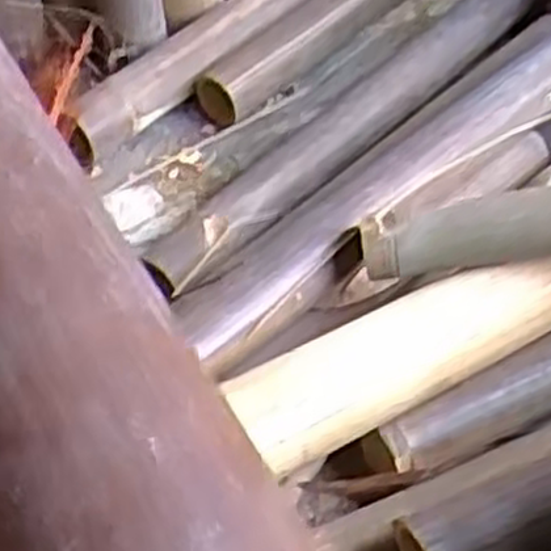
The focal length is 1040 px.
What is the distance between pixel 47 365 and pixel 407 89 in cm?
91.2

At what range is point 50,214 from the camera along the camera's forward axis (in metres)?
0.229

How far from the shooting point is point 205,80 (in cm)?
107.9

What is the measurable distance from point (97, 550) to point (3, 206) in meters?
0.084

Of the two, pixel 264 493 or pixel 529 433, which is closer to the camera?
pixel 264 493

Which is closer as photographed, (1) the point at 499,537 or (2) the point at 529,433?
(1) the point at 499,537

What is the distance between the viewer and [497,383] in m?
0.836

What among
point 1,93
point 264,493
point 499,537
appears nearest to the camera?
point 264,493

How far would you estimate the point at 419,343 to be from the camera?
79.0cm

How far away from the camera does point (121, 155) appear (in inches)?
42.09

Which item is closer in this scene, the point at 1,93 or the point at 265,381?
the point at 1,93

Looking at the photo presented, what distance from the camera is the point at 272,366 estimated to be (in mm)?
753

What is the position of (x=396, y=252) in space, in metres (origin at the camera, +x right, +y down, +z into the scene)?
(0.093, -0.017, 0.817)

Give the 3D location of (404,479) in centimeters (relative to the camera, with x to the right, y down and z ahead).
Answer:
(9.6, 15.3, 78.3)

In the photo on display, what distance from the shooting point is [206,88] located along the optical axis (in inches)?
42.57

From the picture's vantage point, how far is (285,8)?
114.5cm

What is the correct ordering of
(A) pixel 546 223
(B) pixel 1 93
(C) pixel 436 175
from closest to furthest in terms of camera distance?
(B) pixel 1 93 → (A) pixel 546 223 → (C) pixel 436 175

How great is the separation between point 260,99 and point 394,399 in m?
0.449

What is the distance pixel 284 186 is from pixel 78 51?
0.283 m

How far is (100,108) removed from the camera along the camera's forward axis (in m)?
1.025

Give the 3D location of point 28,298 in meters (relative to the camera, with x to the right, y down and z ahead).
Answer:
(-0.051, 0.005, 0.210)

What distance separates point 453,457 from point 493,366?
8.2cm
